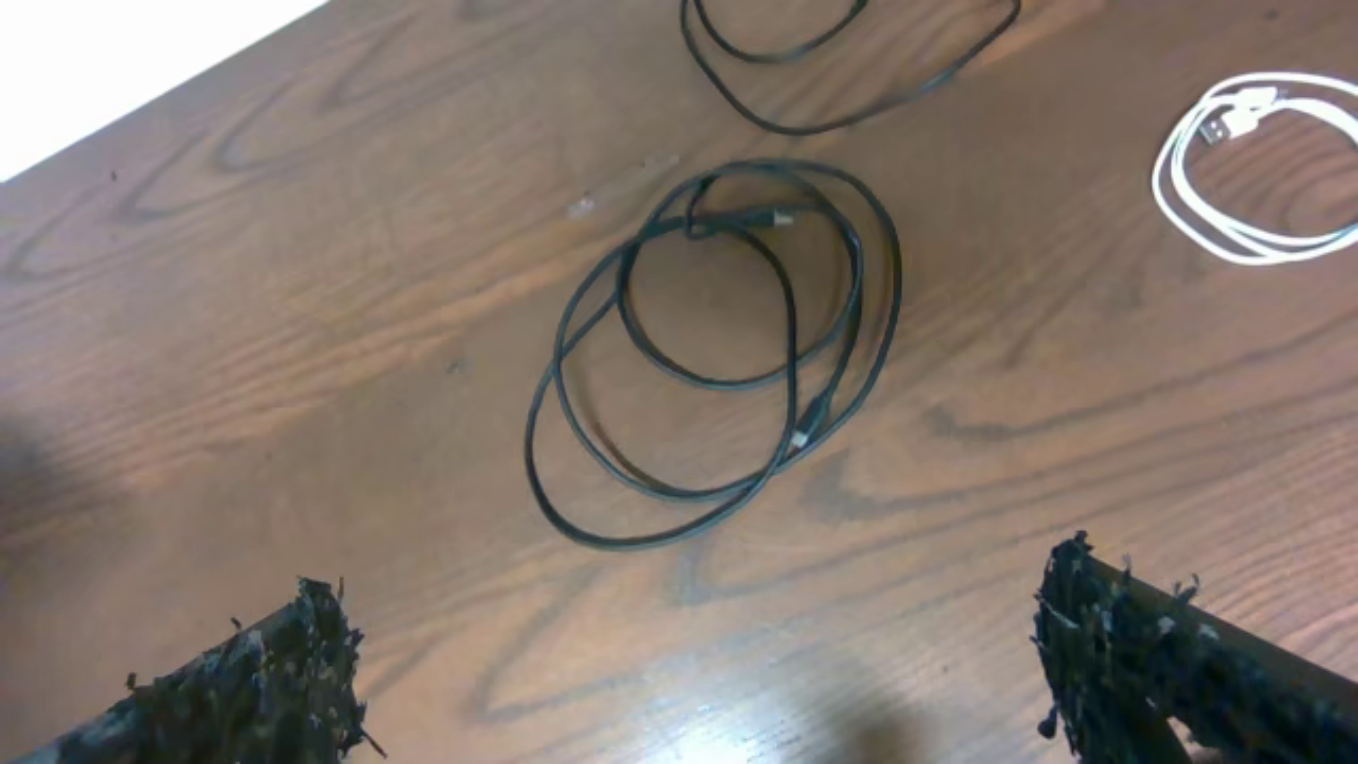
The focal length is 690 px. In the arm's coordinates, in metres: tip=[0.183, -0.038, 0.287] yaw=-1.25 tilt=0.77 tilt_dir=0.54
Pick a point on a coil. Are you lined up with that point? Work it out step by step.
Coil: pixel (701, 213)
Going straight down, the gripper lands at: (787, 611)
Error right in the picture ≈ -0.045 m
Error up in the picture ≈ 0.246 m
Picture right, in the arm's axes = (cos(yaw), sin(yaw)) = (cos(-1.25), sin(-1.25)) = (0.315, -0.949)
Picture up, in the arm's axes = (-sin(yaw), cos(yaw)) = (0.949, 0.315)
Move = error right × picture right + error up × picture up = -0.045 × (0.315, -0.949) + 0.246 × (0.949, 0.315) = (0.219, 0.120) m
New position = tip + move = (0.183, -0.038) + (0.219, 0.120) = (0.402, 0.082) m
Length of the move = √(0.219² + 0.120²) = 0.250 m
Lined up (within 0.02 m)? 0.250 ≥ 0.02, so no
